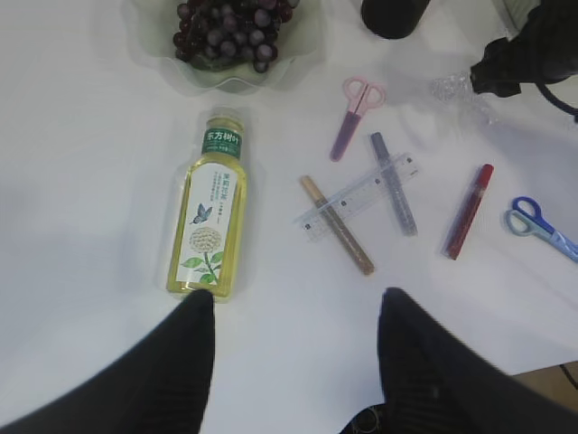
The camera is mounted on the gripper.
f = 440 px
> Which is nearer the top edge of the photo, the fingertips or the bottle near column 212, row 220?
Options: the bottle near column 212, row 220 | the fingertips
the bottle near column 212, row 220
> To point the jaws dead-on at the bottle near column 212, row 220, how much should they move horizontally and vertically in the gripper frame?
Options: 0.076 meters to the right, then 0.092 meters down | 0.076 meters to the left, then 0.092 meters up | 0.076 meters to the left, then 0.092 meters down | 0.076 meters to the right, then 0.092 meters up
0.076 meters to the left, then 0.092 meters down
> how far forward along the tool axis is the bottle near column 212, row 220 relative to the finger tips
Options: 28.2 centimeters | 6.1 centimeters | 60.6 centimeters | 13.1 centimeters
28.2 centimeters
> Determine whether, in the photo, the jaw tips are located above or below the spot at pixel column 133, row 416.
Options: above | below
above
